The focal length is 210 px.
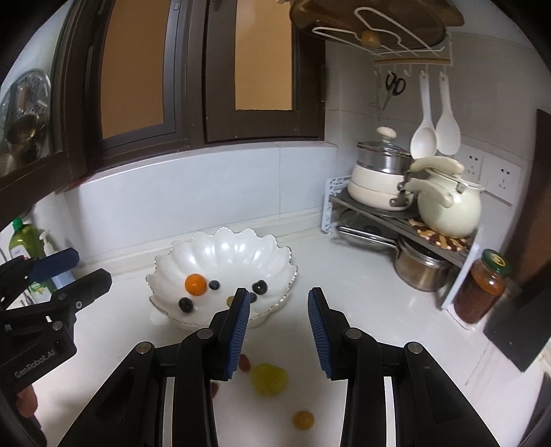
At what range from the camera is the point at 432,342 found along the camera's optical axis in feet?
0.90

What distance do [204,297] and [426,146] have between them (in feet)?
1.88

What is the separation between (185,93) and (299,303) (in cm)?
54.8

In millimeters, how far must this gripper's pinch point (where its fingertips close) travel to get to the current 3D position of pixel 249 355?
225

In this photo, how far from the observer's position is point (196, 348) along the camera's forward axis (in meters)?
0.07

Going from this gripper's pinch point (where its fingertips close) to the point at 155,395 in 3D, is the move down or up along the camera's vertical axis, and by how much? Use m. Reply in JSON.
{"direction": "down", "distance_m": 0.018}

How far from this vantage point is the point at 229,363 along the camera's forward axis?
6.6cm

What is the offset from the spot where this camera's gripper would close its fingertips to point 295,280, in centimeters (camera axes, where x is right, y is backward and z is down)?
(3.5, -31.9, 5.7)

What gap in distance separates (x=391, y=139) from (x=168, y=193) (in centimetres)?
53.0

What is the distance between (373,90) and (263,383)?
2.445 feet

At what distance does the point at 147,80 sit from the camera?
378 mm

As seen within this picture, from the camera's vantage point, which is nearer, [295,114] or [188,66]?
[188,66]

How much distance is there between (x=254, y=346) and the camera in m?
0.31

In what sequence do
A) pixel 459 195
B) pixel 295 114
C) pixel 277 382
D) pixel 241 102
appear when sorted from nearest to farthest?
pixel 277 382 → pixel 459 195 → pixel 241 102 → pixel 295 114

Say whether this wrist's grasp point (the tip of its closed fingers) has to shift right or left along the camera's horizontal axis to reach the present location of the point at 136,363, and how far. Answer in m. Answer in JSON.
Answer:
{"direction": "left", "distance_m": 0.052}

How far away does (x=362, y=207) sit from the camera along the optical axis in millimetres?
464

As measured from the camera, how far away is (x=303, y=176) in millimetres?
564

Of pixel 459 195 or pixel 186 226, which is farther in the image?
pixel 186 226

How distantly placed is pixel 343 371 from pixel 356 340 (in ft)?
0.04

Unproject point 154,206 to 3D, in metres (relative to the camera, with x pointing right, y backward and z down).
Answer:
(-0.286, -0.428, -0.070)

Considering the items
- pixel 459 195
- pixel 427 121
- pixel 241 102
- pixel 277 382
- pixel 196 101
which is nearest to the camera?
pixel 277 382

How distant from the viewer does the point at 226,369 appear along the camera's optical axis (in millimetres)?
64

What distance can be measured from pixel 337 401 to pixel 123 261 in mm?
546

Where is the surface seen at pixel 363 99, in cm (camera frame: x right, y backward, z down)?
(25.3, -50.3, -41.0)

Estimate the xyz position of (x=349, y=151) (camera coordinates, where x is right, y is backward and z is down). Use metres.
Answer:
(0.215, -0.584, -0.259)

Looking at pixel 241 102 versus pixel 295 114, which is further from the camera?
pixel 295 114

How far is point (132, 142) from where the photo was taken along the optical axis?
0.44 metres
